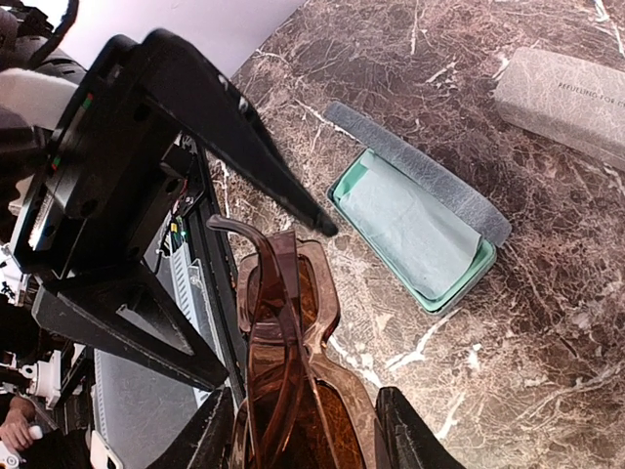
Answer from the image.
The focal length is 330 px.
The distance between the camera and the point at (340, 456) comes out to 63 millimetres.
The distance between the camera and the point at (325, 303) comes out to 107 millimetres.
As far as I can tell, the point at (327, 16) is 480 millimetres from the camera.
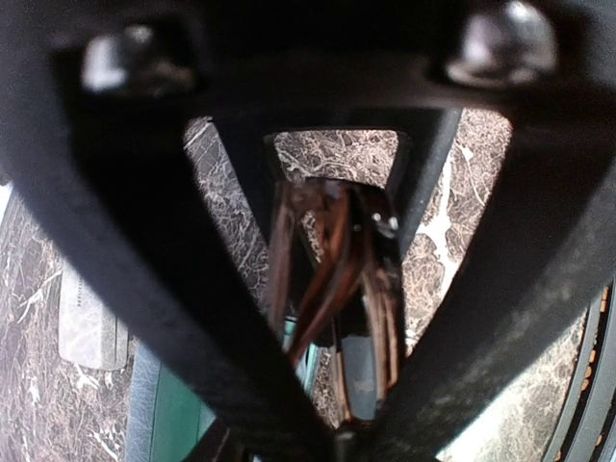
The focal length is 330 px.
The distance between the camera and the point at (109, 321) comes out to 223 millimetres.
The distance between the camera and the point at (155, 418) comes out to 130 millimetres.
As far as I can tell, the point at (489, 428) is 150 millimetres from the camera.
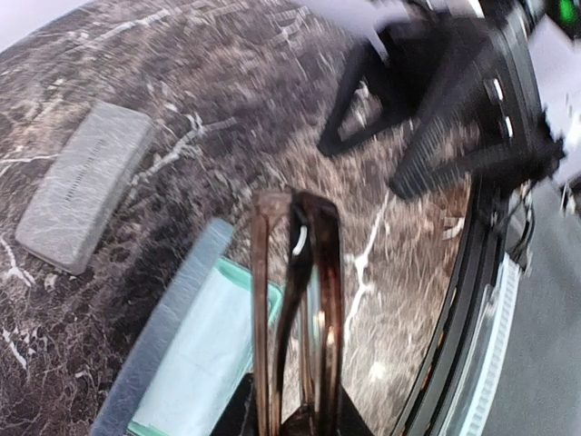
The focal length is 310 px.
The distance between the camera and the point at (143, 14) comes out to 391 millimetres.
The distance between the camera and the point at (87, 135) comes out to 241 millimetres.
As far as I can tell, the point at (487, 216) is 384 millimetres from the camera.
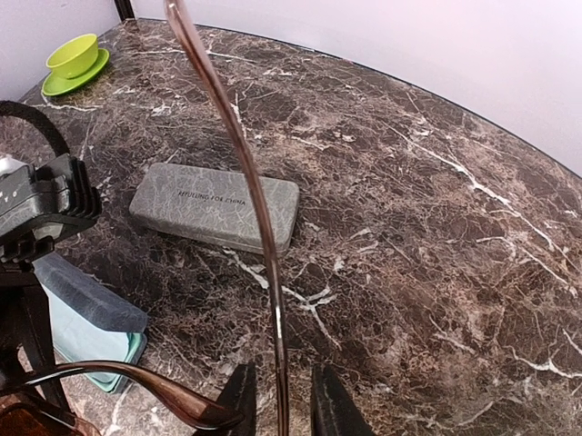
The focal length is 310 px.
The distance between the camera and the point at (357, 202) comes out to 320 millimetres.
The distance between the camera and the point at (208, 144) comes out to 364 millimetres.
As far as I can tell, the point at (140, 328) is 225 millimetres from the camera.
